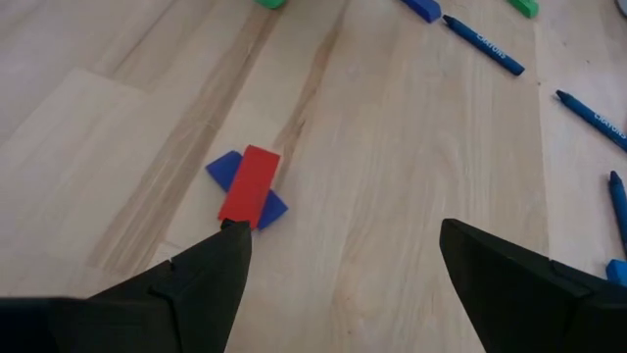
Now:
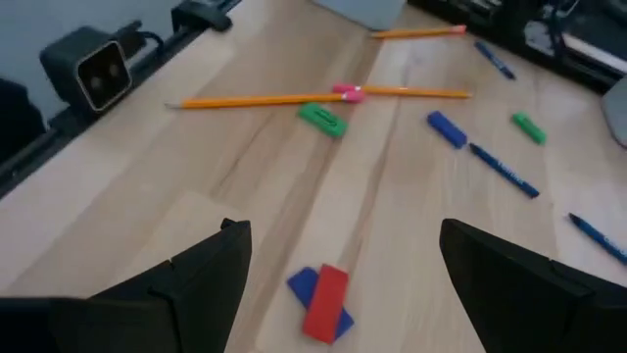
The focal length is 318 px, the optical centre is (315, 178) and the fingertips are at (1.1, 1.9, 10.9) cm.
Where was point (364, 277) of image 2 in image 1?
[305, 161]
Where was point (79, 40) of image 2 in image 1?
out of view
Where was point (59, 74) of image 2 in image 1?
out of view
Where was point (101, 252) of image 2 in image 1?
out of view
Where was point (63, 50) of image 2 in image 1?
out of view
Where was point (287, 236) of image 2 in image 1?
[208, 119]
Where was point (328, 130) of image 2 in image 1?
[263, 0]
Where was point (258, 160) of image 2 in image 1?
[171, 34]
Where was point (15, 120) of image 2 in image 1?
out of view
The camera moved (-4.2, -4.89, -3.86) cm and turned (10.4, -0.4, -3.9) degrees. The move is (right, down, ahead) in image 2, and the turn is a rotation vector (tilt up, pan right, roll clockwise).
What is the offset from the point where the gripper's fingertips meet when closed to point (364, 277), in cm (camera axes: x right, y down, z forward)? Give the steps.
In image 1: (305, 161)
Lens distortion: small
Corrected for the turn = (305, 161) rotated by (-10.4, 0.4, 3.9) degrees = (306, 218)
Disparity in y = 218 - 277 = -59 px
Pixels from centre = 218 - 178 = 40 px
Depth = (focal length × move down - pixels from centre × move ahead) / disparity = (318 × (-4.89) - 40 × (-3.86)) / (-59) = (-1555.02 - (-154.4)) / (-59) = -1400.62 / (-59) = 23.7 cm
Right of the camera = (x - centre x) × depth / focal length = (364 - 315) × 23.7 / 318 = 3.7 cm
Down from the camera = (y - centre y) × depth / focal length = (277 - 178) × 23.7 / 318 = 7.4 cm
Offset = (right, down, depth) - fingertips = (3.7, 7.4, 23.7) - (1.1, 1.9, 10.9) = (2.6, 5.5, 12.8) cm
If I closed now, would that point be between the fingertips? no
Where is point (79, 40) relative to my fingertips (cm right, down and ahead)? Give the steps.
In image 1: out of view, so can't triangulate
Depth by eye ≈ 21.9 cm
Right of the camera ≈ -16.5 cm
Down from the camera ≈ -9.6 cm
Offset = (right, down, depth) - fingertips = (-16.5, -9.6, 21.9) - (1.1, 1.9, 10.9) = (-17.6, -11.5, 11.0) cm
If I closed now, would that point be between the fingertips? no
